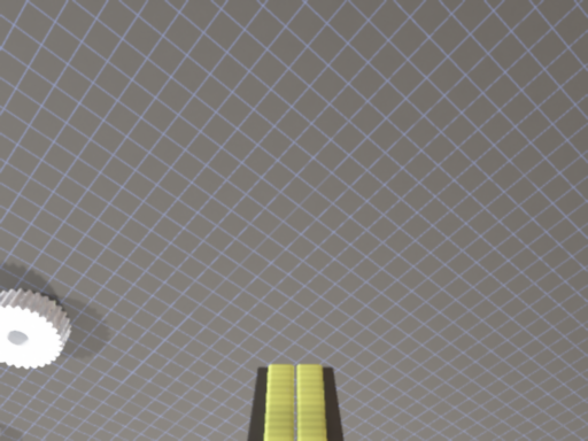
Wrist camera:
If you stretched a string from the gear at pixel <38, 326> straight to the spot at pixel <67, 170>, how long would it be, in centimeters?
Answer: 8.5 centimeters
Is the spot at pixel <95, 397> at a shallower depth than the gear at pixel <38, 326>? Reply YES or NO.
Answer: NO
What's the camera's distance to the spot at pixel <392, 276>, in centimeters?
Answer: 25.0 centimeters
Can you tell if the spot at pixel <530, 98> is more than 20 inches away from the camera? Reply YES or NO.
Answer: NO
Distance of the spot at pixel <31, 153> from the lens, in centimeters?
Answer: 21.3 centimeters
